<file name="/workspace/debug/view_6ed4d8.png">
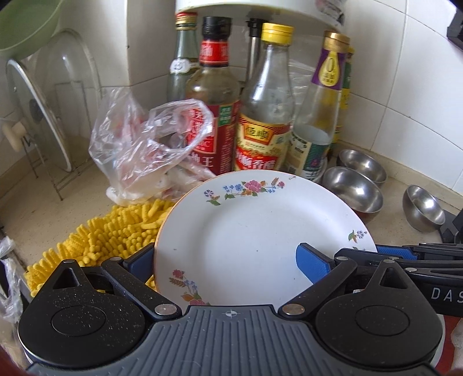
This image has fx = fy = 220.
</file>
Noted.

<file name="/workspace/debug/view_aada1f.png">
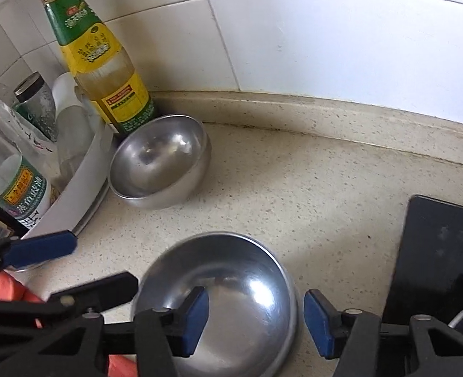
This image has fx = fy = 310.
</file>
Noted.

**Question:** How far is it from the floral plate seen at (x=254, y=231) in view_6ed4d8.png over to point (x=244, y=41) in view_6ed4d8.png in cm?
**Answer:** 47 cm

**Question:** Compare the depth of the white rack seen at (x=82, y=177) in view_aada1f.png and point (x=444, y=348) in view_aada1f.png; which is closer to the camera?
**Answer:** point (x=444, y=348) in view_aada1f.png

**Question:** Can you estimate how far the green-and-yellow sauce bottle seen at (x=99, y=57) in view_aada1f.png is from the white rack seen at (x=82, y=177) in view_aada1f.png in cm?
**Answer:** 14 cm

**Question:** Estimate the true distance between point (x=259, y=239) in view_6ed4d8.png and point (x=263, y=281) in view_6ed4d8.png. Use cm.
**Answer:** 3 cm

